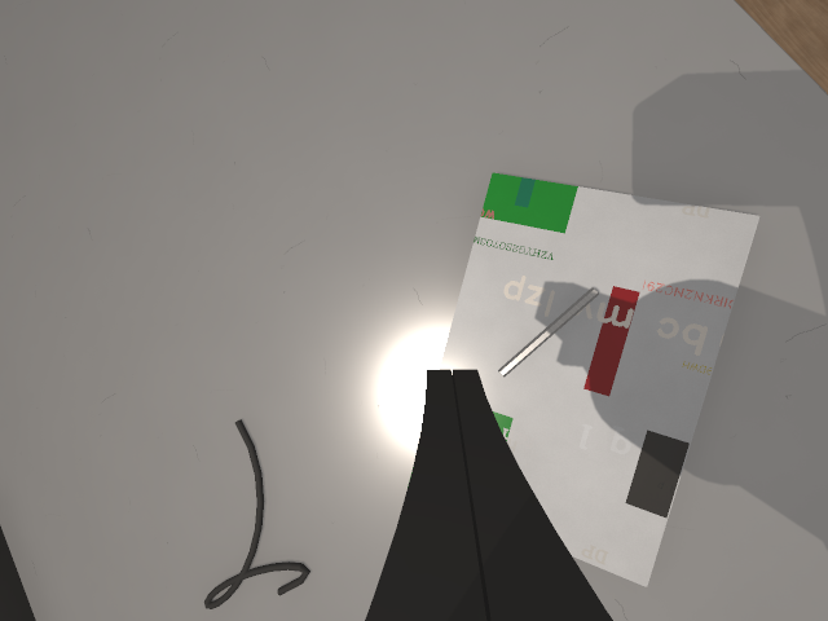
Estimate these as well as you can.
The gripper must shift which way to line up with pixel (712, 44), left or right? Hmm, right.
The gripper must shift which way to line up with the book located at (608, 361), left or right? Hmm, right.
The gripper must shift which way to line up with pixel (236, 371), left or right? Hmm, left.
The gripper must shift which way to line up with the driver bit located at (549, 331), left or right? Hmm, right.
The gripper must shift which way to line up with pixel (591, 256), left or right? Hmm, right.
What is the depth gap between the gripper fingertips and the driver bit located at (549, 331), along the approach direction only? About 9.7 cm along the axis.
